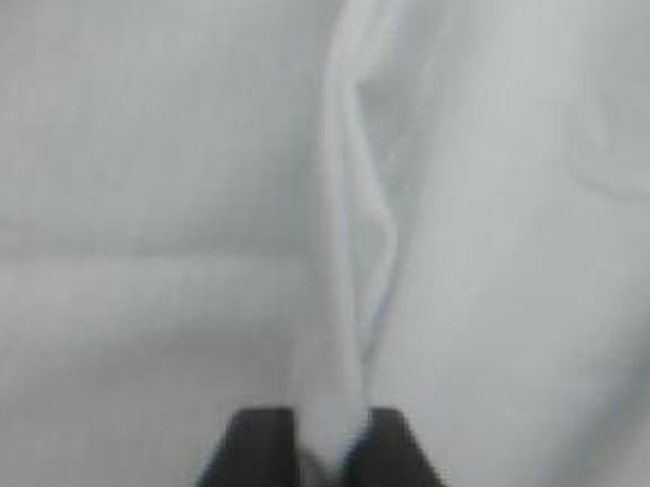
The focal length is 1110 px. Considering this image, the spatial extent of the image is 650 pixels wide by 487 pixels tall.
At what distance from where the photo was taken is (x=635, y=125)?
18.2 centimetres

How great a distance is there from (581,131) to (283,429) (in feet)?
0.301

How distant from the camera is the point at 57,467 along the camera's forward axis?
185 millimetres

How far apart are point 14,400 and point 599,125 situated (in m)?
0.106

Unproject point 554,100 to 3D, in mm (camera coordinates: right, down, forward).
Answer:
(37, -23, 181)

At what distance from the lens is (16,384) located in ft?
0.605

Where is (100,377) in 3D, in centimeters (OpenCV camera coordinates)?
(-3.7, 2.2, 18.5)

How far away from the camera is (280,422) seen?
0.113 m

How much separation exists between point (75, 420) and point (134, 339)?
0.054 feet

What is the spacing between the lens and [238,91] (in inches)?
7.32

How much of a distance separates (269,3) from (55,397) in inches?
2.94

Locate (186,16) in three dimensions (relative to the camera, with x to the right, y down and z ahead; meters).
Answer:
(-0.023, -0.038, 0.185)

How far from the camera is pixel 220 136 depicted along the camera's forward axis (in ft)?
0.608

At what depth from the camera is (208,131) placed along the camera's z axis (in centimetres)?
18.5

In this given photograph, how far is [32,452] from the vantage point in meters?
0.185

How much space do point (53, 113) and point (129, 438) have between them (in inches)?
2.18

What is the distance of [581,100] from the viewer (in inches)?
7.15

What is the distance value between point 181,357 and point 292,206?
0.031 m
